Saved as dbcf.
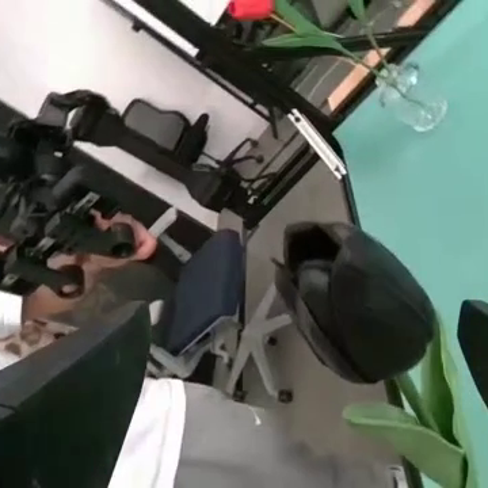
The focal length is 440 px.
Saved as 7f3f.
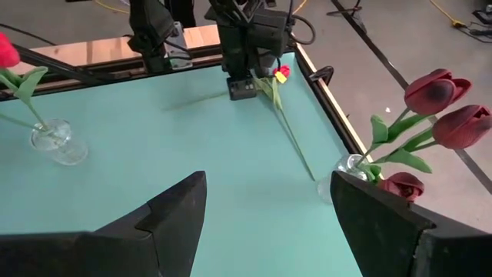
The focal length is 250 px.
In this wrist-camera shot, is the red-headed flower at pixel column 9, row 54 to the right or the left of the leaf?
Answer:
left
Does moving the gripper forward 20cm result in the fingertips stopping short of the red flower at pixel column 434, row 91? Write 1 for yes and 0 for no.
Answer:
0
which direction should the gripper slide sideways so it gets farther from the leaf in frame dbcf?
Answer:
left
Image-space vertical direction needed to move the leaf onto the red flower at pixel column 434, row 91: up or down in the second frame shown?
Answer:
up
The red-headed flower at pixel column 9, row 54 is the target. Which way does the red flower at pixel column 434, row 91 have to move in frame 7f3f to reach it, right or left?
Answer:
left
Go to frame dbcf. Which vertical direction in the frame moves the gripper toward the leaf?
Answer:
down
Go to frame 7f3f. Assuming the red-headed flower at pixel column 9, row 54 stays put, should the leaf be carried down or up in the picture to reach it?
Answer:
up
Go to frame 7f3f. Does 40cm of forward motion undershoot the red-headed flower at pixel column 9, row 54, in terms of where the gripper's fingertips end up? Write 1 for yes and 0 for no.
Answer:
0
